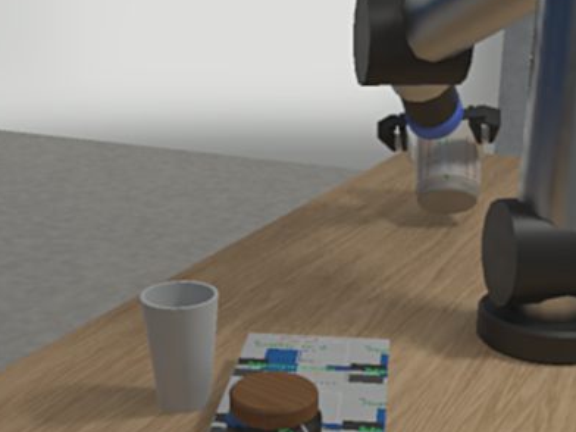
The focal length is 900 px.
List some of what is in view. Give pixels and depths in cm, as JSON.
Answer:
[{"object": "jar", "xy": [448, 172], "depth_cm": 122.2}]

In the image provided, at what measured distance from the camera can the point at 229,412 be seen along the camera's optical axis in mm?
597

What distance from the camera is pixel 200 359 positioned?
746 mm

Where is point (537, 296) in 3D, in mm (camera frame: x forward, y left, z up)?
(849, -236, -76)

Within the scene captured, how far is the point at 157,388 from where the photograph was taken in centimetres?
76.2

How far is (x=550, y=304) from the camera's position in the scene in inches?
33.79

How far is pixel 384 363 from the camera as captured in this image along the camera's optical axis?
2.580ft

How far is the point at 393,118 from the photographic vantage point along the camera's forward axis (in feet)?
3.930

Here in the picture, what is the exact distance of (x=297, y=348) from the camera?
0.817m

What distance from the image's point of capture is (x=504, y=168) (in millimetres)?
1631
